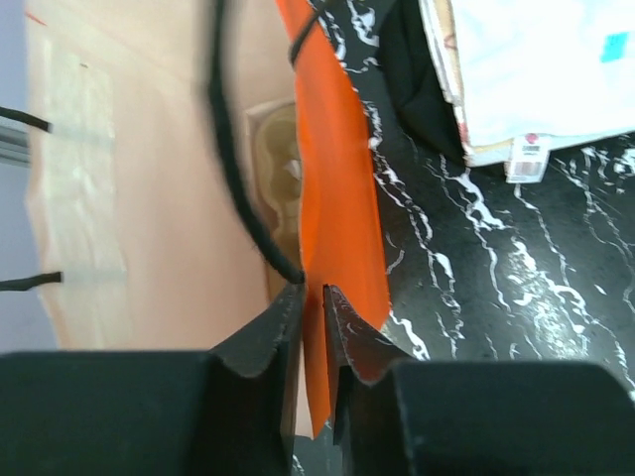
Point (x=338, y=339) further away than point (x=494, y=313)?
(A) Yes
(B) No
B
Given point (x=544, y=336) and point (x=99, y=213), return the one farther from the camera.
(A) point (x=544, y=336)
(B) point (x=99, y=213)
A
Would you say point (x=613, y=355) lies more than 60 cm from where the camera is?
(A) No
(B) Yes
A
